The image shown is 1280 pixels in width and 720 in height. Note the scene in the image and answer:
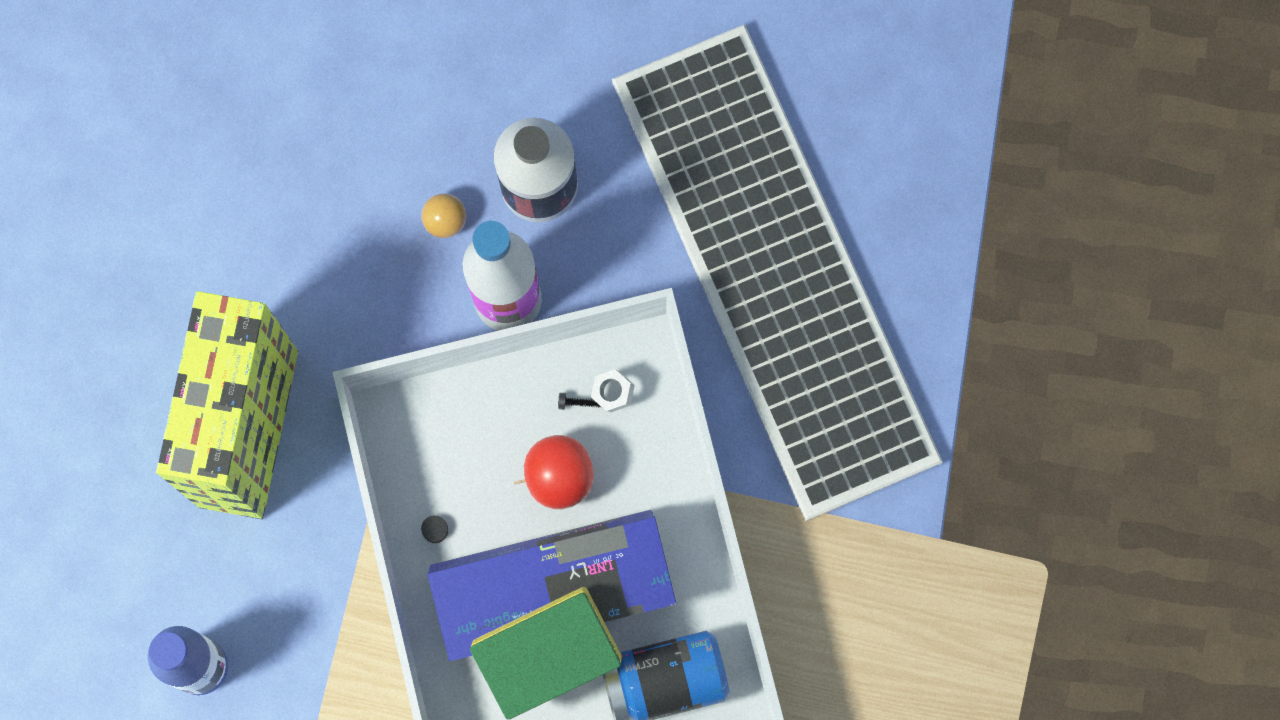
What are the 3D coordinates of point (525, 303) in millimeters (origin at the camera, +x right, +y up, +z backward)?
(-98, 48, -2397)

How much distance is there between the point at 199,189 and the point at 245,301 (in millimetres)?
264

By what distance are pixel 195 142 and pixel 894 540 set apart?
2.361 ft

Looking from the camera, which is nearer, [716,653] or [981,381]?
[716,653]

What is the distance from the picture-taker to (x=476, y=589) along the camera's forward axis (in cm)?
235.5

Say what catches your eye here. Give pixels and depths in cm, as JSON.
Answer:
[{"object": "keyboard", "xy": [776, 273], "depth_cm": 247.1}, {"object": "bolt", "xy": [575, 402], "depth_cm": 245.2}]

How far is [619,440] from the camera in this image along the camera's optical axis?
2455mm

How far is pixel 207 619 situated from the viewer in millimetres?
2434

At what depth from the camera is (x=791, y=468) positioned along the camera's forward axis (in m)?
2.44

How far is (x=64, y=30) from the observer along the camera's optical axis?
2538mm

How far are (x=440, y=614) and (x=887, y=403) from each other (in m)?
0.43

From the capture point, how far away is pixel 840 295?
246.3 centimetres

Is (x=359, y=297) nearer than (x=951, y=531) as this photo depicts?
Yes

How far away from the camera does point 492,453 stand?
96.64 inches

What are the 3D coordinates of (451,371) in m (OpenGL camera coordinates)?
(-0.167, -0.010, -2.469)

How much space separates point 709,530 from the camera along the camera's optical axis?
2.44 meters

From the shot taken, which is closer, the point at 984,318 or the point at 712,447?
the point at 712,447

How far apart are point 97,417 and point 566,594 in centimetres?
45.6
